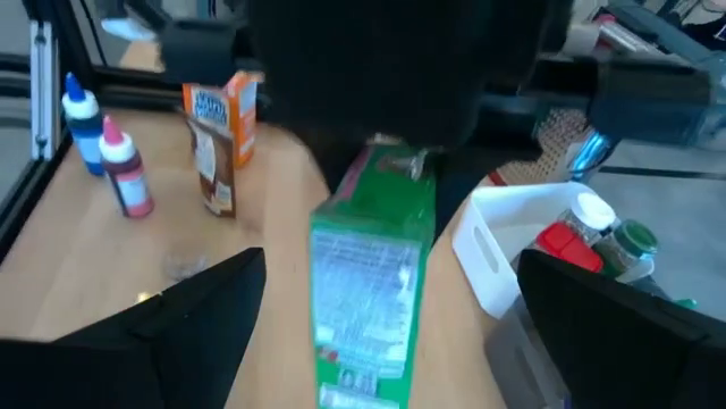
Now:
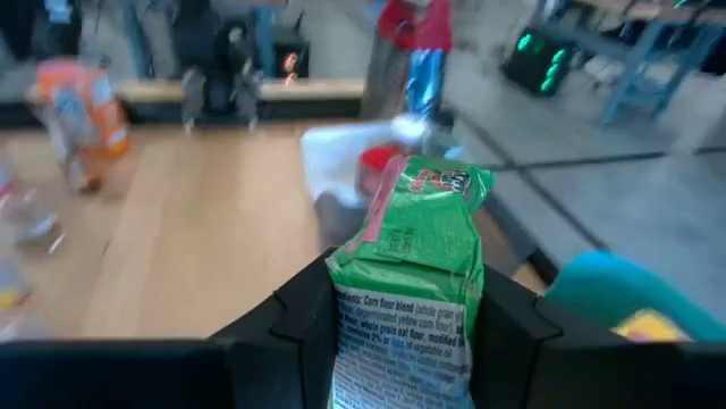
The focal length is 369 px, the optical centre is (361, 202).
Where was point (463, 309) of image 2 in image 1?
moved
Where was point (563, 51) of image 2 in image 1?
hidden
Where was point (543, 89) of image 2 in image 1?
hidden
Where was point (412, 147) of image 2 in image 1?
[594, 234]
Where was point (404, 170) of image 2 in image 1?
moved
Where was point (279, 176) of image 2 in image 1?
hidden
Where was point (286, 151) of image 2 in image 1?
hidden
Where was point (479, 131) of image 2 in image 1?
hidden
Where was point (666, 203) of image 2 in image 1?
[710, 231]
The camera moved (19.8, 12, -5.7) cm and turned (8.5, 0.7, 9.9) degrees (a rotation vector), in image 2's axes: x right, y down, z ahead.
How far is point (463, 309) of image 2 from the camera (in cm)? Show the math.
Match in image 1: it moved, so can't triangulate
Depth ≈ 7.8 cm
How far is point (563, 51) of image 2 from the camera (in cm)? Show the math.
Match in image 1: hidden, so can't triangulate
Depth ≈ 308.0 cm
